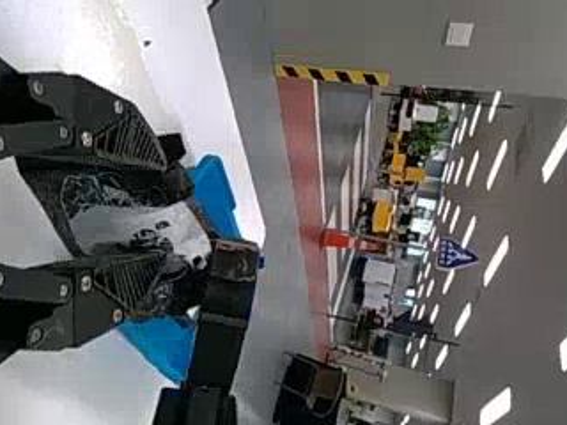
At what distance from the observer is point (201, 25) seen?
536 mm

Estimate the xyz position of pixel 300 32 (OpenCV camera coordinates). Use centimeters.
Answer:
(10.7, -114.9, 243.3)

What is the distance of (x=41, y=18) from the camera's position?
12.79 inches

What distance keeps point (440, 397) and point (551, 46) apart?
5821 mm

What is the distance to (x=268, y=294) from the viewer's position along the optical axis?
140.52 inches

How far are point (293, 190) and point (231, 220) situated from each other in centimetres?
314.7

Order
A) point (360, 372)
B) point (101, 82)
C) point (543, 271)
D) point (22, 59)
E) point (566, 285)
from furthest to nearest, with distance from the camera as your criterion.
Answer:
point (360, 372)
point (543, 271)
point (566, 285)
point (101, 82)
point (22, 59)

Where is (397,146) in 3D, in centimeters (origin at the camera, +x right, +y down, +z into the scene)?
(290.2, -169.1, 970.4)

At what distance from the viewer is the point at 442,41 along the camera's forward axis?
217.5 centimetres

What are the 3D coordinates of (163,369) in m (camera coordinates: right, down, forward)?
(-0.146, 0.192, 0.468)

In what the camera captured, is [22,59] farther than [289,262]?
No

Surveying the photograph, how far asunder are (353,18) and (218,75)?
6.434 ft

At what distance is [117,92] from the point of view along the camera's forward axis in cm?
41.9

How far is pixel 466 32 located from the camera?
6.878 ft

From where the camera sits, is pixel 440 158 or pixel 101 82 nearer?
pixel 101 82

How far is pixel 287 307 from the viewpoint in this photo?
170.13 inches

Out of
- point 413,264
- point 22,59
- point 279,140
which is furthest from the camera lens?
point 413,264

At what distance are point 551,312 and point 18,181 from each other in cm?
471.0

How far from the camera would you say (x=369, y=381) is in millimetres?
6543

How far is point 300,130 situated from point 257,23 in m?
1.321

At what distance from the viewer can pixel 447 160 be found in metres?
9.736

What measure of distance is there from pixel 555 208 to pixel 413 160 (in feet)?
18.734
